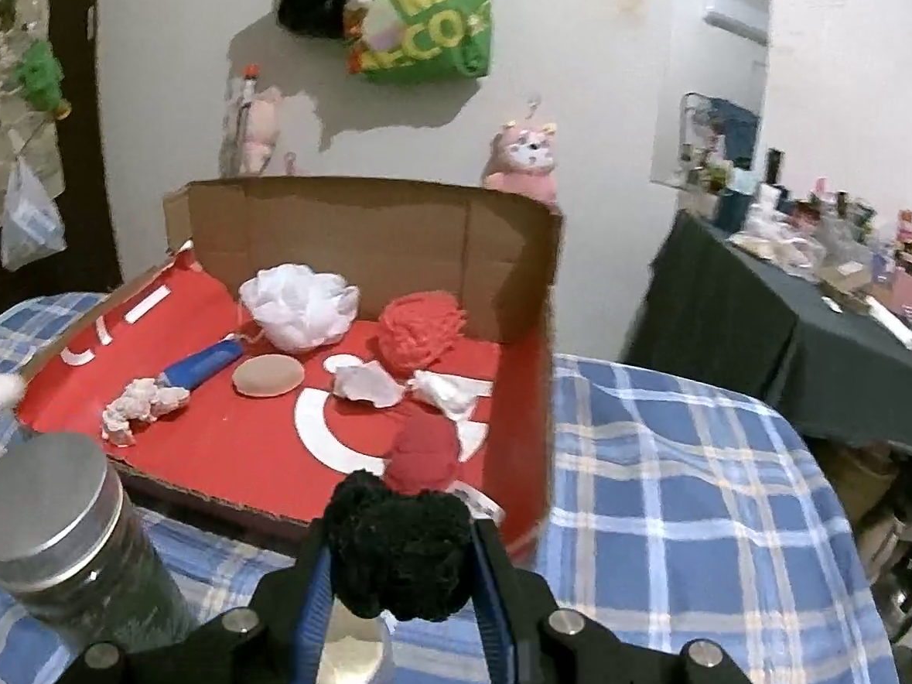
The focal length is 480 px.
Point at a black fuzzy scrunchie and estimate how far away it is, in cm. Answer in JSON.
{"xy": [401, 551], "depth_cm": 10.2}
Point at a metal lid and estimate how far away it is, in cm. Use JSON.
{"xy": [44, 509], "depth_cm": 10.5}
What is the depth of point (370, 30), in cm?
80.9
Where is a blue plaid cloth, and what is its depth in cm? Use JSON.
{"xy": [698, 519], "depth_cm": 26.1}
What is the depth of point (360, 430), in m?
0.32
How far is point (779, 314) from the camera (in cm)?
55.3
